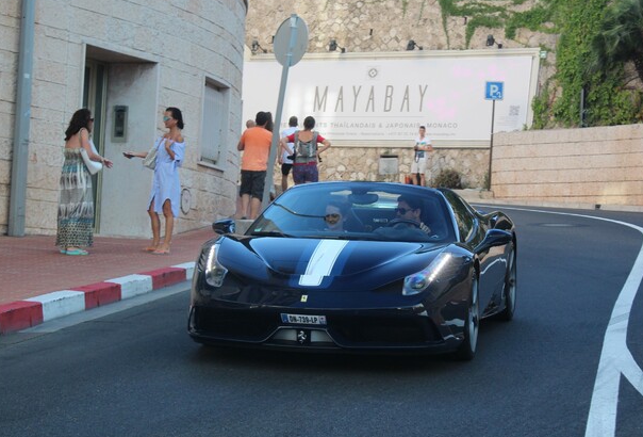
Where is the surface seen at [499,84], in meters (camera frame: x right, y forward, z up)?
(4.95, 30.06, 3.71)

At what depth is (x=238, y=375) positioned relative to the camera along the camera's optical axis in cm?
598

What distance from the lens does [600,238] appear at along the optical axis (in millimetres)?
15643

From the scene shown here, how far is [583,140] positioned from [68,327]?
75.8ft

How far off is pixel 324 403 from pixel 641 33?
25979 millimetres

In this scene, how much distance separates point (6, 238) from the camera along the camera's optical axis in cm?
1338

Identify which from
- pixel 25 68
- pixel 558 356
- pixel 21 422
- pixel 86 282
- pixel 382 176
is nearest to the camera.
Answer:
pixel 21 422

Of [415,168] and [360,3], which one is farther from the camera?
[360,3]

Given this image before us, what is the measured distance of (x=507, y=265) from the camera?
829cm

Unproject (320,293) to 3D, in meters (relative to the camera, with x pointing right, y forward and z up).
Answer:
(0.00, 5.95, -0.41)

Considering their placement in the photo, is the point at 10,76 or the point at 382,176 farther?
the point at 382,176

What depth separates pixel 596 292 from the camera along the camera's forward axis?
32.5ft

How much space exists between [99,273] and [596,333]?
4.88 meters

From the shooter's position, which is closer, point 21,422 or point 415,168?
point 21,422

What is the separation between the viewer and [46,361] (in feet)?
21.2

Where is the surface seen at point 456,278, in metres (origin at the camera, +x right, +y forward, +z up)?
(0.78, 6.26, -0.35)

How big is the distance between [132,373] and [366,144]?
29486 millimetres

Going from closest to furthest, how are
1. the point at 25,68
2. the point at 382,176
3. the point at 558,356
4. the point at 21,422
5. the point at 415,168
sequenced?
the point at 21,422 → the point at 558,356 → the point at 25,68 → the point at 415,168 → the point at 382,176

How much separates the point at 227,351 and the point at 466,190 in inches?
1005

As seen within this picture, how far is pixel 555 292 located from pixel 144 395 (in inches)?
216

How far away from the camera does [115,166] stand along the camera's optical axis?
1598cm

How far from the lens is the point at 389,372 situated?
617 cm

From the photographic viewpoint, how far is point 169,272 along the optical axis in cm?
1060
